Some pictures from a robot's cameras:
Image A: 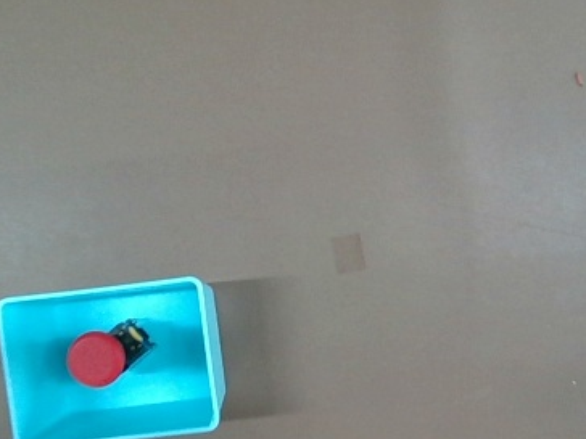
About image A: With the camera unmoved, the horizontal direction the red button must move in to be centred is right.
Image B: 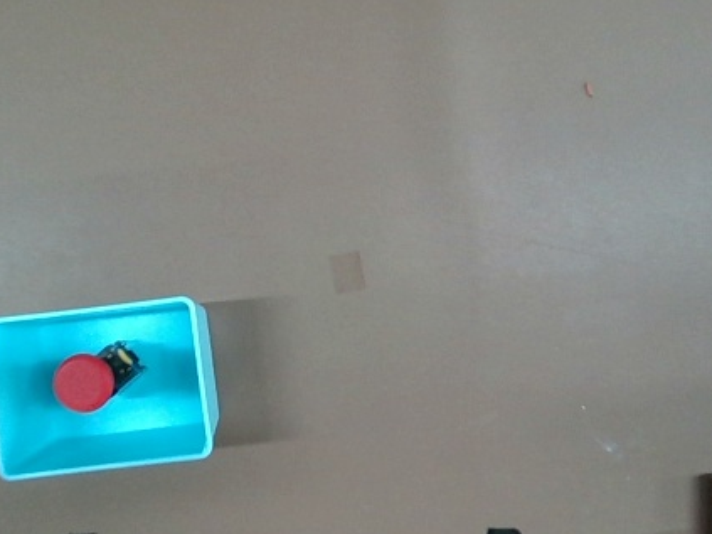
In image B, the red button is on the left.
